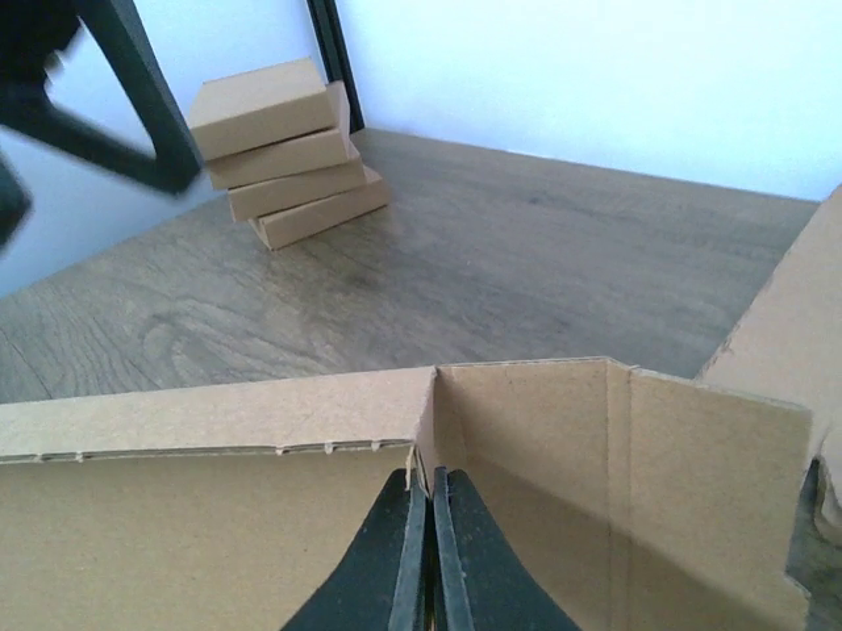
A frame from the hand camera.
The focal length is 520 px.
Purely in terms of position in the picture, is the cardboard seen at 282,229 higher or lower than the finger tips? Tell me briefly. The cardboard seen at 282,229 is higher in the picture.
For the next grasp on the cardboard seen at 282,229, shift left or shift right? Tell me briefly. The answer is left.
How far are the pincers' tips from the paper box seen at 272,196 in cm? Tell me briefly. 44.8cm.
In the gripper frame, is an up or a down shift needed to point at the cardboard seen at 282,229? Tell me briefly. It's down in the gripper's frame.
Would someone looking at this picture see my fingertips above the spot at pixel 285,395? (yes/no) No.
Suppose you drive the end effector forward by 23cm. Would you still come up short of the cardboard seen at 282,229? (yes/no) Yes
